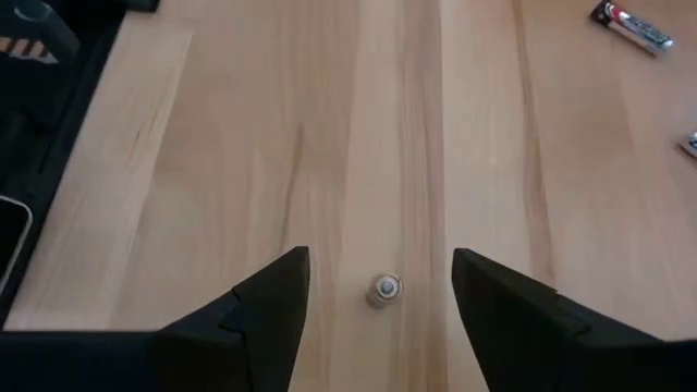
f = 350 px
distance camera the single upright battery at (383, 289)
Answer in a sentence.
The distance from the camera to the single upright battery at (383, 289) is 0.148 m.

gripper axis vs the single upright battery at (383, 289): inside 0.05 m? True or false?
True

